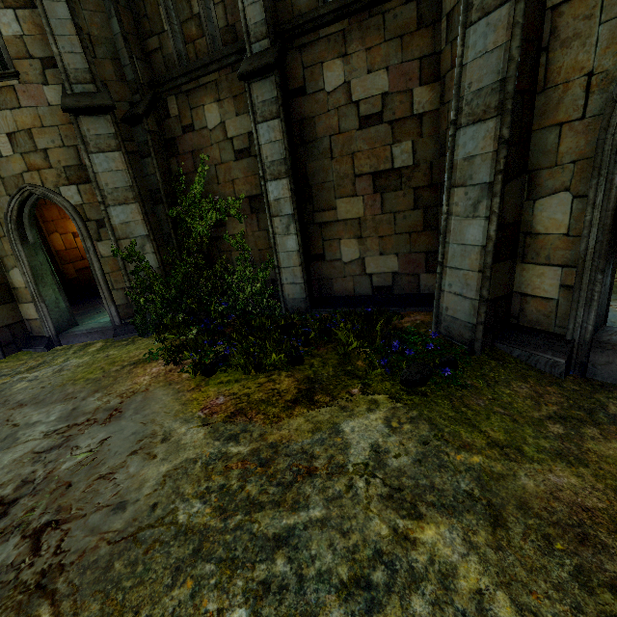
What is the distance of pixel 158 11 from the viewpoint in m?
7.09

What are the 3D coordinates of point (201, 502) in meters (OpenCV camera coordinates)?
(-1.03, 1.88, 2.98)

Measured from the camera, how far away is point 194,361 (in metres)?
5.46

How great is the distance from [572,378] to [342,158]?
18.3 ft

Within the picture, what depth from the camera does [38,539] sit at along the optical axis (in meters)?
2.90

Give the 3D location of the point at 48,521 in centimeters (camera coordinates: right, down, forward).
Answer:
(-259, 212, 307)

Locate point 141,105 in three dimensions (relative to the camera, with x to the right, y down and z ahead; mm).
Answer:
(-4024, -4882, 7422)

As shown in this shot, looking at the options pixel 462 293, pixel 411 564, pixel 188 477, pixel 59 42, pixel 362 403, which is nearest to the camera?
pixel 411 564

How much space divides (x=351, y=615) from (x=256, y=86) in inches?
311

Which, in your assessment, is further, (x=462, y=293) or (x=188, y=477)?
(x=462, y=293)

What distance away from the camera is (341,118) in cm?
634

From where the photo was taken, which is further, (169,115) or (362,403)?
(169,115)

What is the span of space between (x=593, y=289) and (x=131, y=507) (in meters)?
5.87

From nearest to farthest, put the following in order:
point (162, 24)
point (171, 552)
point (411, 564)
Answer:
point (411, 564), point (171, 552), point (162, 24)

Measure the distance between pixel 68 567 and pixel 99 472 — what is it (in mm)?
1104

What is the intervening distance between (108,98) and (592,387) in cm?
1052

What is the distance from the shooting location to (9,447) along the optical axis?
4.32m

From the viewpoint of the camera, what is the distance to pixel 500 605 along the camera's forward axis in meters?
2.05

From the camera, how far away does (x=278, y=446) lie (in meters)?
3.50

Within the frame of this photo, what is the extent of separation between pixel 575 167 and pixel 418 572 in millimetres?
4695

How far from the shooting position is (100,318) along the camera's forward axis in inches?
412

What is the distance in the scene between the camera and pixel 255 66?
599 cm

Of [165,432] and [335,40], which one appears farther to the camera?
[335,40]
